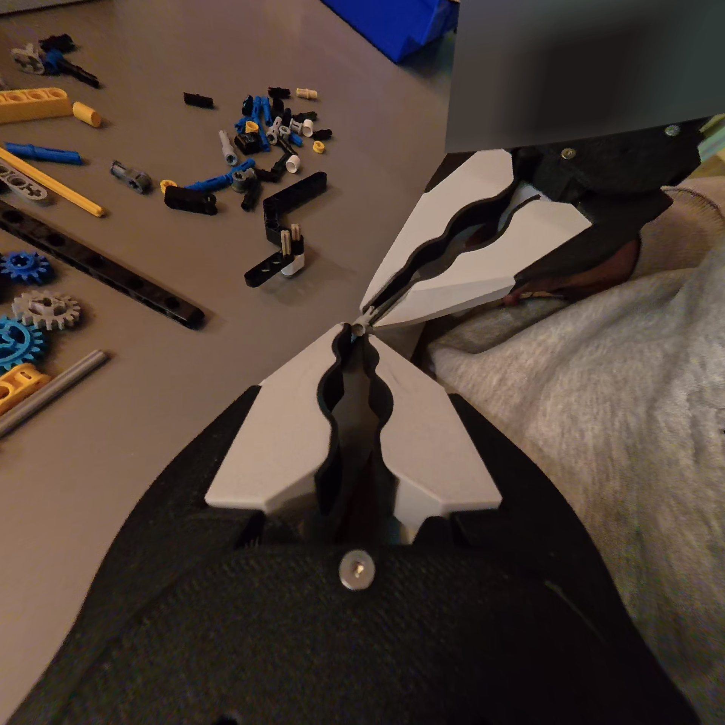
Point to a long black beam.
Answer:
[98,267]

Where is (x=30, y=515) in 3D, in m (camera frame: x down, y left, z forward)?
(0.048, 0.104, 0.095)

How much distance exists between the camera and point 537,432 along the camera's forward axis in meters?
0.142

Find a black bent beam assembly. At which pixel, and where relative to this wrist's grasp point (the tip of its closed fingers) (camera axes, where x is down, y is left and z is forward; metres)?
(286, 235), offset (-0.047, 0.037, -0.007)

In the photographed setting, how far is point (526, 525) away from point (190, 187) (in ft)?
0.655

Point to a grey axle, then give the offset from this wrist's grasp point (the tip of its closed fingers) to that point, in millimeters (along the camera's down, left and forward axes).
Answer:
[51,388], offset (24, 108, -47)

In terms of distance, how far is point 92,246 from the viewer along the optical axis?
0.437 feet

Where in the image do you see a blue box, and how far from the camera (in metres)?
(397,23), 0.294 metres

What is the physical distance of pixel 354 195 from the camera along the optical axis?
214mm

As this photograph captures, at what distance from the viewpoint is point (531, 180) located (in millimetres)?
153

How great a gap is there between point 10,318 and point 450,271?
6.55 inches

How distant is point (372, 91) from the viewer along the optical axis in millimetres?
279

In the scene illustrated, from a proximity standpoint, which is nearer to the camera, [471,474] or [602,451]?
[471,474]

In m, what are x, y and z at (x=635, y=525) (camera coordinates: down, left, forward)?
(0.056, -0.093, 0.104)

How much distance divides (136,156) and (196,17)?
0.513 feet

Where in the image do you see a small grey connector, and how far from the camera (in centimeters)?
(362, 319), 14.7 centimeters

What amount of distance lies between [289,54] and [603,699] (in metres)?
0.374

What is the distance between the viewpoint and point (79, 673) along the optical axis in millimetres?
43

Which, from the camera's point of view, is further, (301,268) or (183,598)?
(301,268)

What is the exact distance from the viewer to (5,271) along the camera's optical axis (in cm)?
11.2

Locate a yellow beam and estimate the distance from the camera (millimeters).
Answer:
(31,104), 140 millimeters

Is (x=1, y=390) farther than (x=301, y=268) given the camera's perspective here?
No

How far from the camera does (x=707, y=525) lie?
0.285 ft
